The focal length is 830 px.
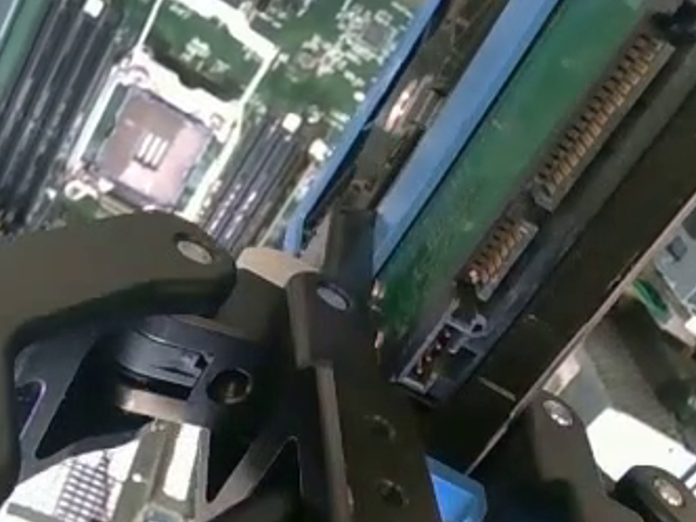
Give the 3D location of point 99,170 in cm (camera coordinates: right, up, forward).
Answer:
(-14.5, 5.2, 49.7)

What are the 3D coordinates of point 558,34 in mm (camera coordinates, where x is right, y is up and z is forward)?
(32, 34, 126)

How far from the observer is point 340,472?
0.08 metres

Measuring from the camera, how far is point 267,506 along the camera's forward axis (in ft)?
0.28

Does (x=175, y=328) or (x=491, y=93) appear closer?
(x=175, y=328)

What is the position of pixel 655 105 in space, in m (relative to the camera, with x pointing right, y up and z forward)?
(0.039, 0.020, 0.105)

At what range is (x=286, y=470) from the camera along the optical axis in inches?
3.80

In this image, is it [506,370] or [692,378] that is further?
[692,378]

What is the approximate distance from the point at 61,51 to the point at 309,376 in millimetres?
420

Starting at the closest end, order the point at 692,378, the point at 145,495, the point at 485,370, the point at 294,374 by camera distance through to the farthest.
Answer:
the point at 294,374
the point at 485,370
the point at 692,378
the point at 145,495

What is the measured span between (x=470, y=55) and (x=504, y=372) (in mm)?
66

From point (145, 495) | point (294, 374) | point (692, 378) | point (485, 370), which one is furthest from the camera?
point (145, 495)

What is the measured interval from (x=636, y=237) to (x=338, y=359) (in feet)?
0.14

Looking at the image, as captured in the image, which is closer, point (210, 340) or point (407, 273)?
point (210, 340)

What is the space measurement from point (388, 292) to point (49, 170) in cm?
40.5

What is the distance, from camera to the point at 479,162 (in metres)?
0.13

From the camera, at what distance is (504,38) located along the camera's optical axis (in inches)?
5.57

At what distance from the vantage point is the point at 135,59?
1.518ft

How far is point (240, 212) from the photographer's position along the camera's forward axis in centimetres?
50.8

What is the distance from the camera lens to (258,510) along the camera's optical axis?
0.08 meters

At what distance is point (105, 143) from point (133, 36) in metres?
0.06

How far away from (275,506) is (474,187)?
0.06 metres

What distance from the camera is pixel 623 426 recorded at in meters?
0.40
